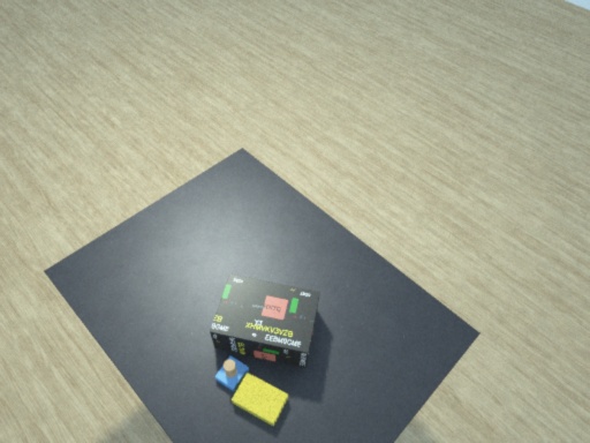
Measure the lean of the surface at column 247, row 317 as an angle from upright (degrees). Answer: 90 deg
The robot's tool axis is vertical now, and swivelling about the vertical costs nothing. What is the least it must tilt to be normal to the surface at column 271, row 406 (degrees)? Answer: 0 deg
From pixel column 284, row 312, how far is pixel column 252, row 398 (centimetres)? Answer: 21.4 cm
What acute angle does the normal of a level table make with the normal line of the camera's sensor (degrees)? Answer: 37 deg
